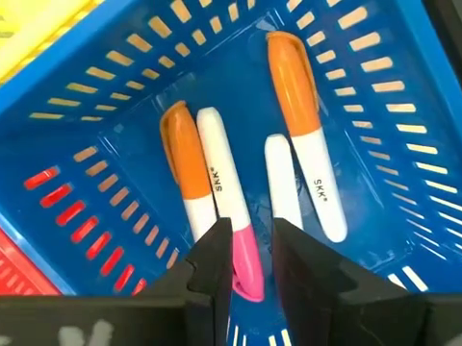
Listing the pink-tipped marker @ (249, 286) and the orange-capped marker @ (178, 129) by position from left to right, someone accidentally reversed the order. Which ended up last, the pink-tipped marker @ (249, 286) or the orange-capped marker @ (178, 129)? the orange-capped marker
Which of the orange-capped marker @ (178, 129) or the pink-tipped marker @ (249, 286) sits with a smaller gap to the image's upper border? the orange-capped marker
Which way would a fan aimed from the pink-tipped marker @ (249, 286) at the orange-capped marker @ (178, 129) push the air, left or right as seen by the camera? left
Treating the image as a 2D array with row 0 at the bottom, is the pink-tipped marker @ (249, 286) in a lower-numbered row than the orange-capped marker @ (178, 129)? yes
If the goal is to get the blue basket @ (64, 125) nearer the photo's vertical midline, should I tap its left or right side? left
